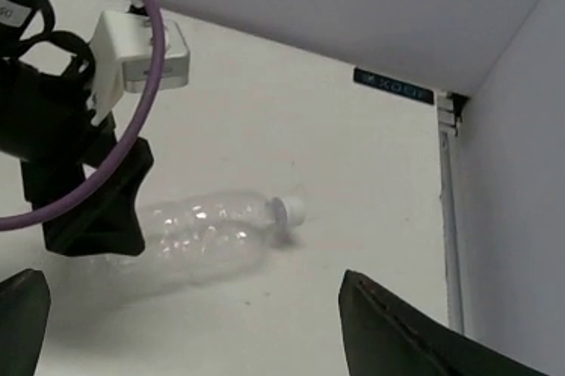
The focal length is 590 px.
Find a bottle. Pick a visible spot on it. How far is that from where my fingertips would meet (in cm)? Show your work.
Where the fingertips would meet: pixel (192, 285), depth ≈ 14.9 cm
Bottle: pixel (209, 239), depth ≈ 56.4 cm
Forward = object depth - fingertip depth = 56.4 - 14.9 = 41.5 cm
Right of the fingertips ≈ -0.2 cm
Down from the fingertips ≈ 0.3 cm
Total distance = √(forward² + right² + down²) = √(41.5² + (-0.2)² + 0.3²) = 41.5 cm
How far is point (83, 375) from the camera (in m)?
0.46
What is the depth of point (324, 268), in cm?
57.2
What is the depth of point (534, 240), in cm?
55.7
